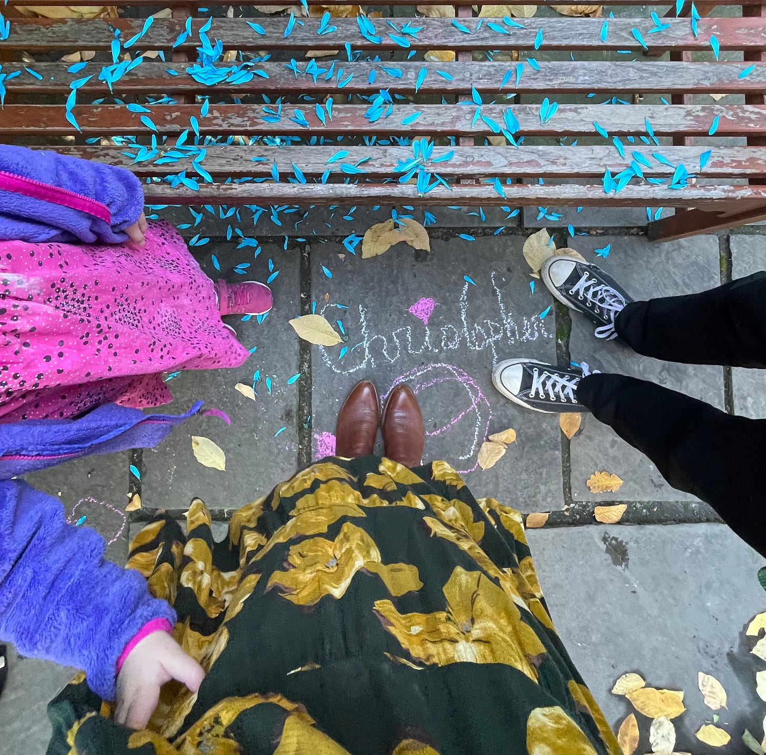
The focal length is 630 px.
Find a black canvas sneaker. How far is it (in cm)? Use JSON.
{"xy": [537, 385], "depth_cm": 134.5}
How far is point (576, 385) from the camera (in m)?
1.35
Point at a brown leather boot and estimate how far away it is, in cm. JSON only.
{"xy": [403, 427], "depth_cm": 133.9}
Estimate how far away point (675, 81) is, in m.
1.10
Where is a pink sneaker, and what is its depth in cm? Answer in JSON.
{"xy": [243, 298], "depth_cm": 131.4}
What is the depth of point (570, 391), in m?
1.36
